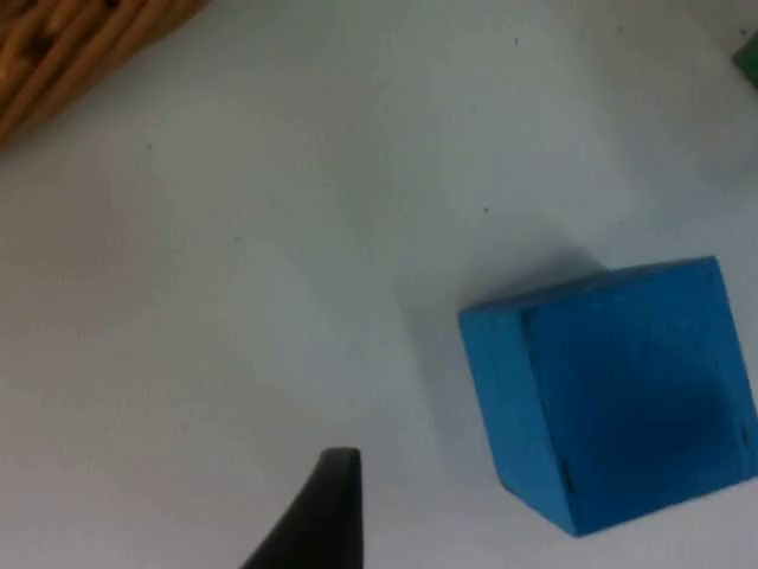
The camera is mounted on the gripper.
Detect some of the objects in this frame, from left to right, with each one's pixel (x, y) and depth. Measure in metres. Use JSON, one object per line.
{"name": "brown wicker basket", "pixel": [52, 52], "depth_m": 0.130}
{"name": "blue wooden cube", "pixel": [606, 400], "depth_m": 0.159}

